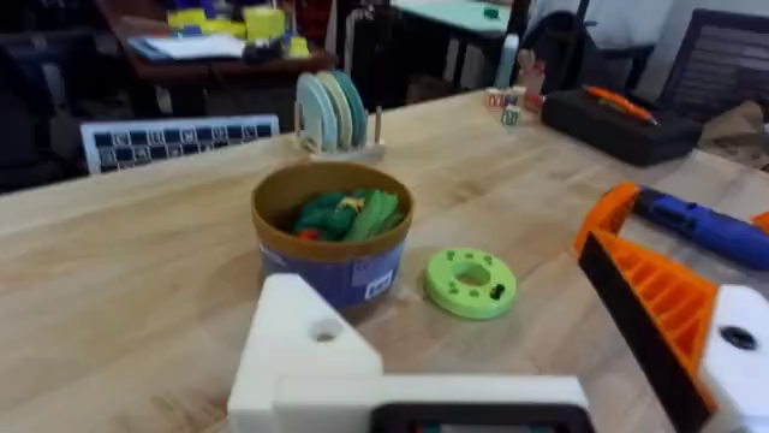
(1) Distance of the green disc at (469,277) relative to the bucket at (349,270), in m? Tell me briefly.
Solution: The estimated distance from the green disc at (469,277) to the bucket at (349,270) is 0.168 m.
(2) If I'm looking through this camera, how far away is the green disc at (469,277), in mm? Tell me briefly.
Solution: From the lens, the green disc at (469,277) is about 441 mm away.
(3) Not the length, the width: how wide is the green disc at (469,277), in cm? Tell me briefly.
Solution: The width across the green disc at (469,277) works out to 8.4 cm.
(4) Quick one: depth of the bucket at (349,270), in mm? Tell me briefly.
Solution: Relative to the camera, the bucket at (349,270) sits at a depth of 318 mm.
